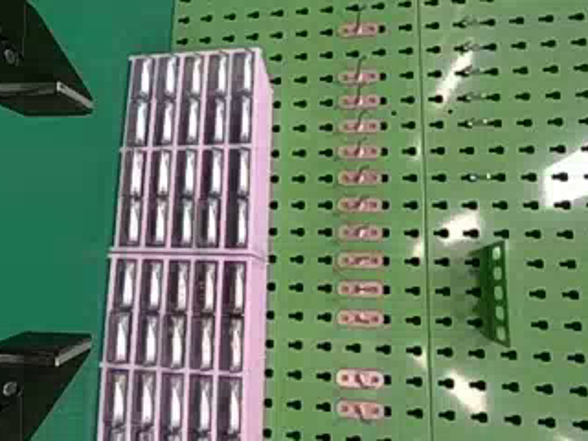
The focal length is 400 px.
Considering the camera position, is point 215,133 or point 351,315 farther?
point 351,315

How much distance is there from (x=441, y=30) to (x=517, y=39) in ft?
0.437

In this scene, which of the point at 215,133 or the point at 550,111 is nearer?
the point at 215,133

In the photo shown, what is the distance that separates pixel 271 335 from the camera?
2.286 ft

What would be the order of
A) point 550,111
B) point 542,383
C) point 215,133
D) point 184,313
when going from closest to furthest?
point 184,313 → point 215,133 → point 542,383 → point 550,111

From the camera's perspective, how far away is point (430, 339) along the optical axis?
0.674 meters

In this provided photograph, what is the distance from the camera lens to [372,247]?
70.7cm

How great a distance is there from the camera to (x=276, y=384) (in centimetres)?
68.2

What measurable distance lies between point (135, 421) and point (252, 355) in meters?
0.188

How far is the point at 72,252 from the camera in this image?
0.497 m

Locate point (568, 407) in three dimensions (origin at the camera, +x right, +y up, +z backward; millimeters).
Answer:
(428, -292, -640)

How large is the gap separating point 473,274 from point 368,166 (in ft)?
0.844

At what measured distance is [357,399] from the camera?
0.667m

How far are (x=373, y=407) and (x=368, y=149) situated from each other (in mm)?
446

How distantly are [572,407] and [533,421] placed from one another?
0.205 feet

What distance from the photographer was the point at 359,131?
2.442 ft

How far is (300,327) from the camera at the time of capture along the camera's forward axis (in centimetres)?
69.5

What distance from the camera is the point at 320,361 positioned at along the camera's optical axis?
682mm

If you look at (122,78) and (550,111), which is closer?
(122,78)

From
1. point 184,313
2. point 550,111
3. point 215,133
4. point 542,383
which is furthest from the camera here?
point 550,111

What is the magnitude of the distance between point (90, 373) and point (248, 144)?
40.1 centimetres

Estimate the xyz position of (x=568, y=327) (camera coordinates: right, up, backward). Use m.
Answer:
(0.448, -0.176, -0.670)

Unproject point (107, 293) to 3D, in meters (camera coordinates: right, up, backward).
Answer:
(-0.279, -0.109, -0.574)
